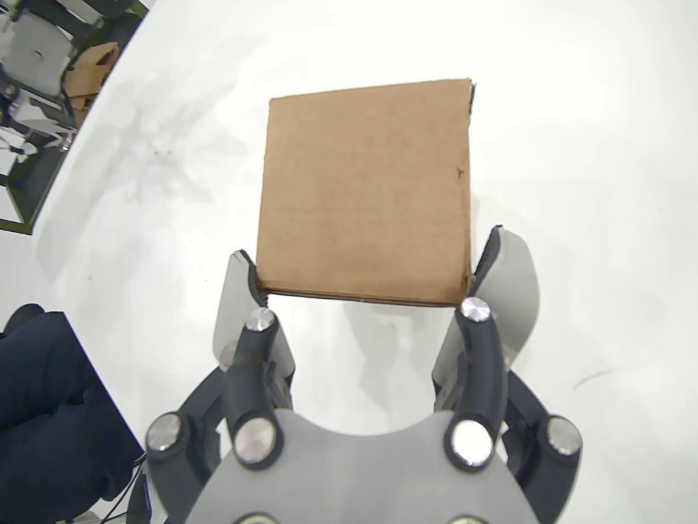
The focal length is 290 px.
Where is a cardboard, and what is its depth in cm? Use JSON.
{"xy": [365, 202], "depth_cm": 10.3}
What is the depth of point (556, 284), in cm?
17.6
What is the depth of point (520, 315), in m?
0.081
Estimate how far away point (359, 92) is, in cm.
11.0
